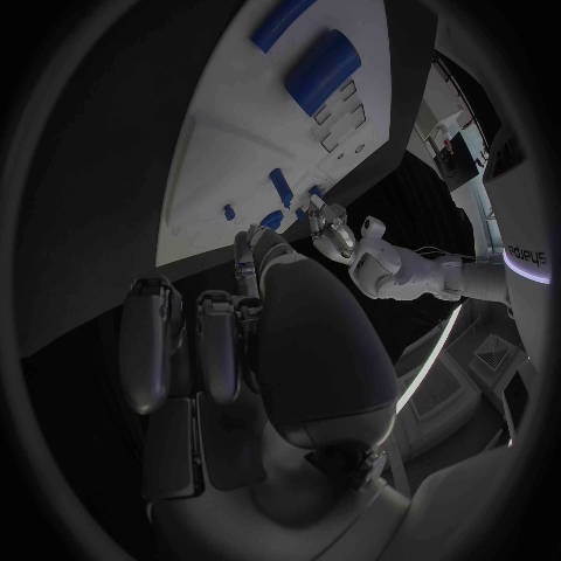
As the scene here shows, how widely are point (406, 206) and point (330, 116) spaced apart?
1.45 meters

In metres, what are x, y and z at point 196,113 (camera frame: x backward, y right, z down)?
(-0.087, -0.061, -0.102)

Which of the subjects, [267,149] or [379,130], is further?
[379,130]

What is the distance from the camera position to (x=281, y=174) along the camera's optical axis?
0.612ft

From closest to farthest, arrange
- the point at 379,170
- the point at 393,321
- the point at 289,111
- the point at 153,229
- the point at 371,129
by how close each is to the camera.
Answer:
1. the point at 289,111
2. the point at 153,229
3. the point at 371,129
4. the point at 379,170
5. the point at 393,321

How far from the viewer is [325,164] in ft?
0.84

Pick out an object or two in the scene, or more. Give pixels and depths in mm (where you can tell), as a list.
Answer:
- board (223, 153): 122 mm
- cylinder (321, 66)

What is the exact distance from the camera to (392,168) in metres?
0.52

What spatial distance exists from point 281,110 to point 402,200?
4.865 ft

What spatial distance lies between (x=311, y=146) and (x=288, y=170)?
48mm

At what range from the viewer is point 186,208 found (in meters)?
0.15

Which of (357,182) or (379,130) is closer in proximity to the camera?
(379,130)

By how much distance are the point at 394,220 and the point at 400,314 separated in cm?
62.7

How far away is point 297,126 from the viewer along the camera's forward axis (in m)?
0.15

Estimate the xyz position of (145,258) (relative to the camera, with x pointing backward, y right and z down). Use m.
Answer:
(-0.193, -0.200, -0.025)

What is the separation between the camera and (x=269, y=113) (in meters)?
0.12

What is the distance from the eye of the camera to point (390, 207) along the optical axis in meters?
1.08

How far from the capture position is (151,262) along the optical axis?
0.21 meters
